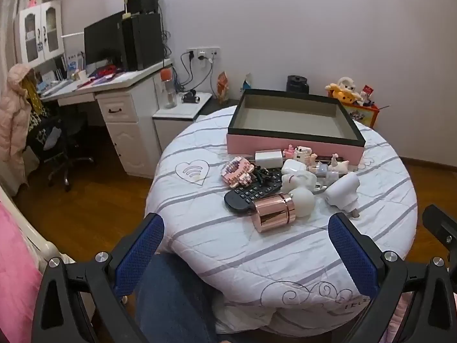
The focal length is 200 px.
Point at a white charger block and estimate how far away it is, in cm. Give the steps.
Position in the image: (268, 158)
Opposite edges: (254, 160), (283, 158)
Span in the image = sqrt((283 - 254)**2 + (160 - 158)**2) = 29 px
Actual span ~ 5.2 cm
Distance = focal length * actual span / span in the image = 200 * 5.2 / 29 = 35.9 cm
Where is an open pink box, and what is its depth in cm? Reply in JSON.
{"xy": [281, 141], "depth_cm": 37.2}
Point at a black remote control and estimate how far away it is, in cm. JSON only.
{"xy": [252, 192], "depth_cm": 30.7}
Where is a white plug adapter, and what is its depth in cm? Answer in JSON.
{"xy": [342, 192], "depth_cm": 27.1}
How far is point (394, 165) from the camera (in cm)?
37.2
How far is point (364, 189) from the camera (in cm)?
32.1
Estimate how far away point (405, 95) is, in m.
1.110
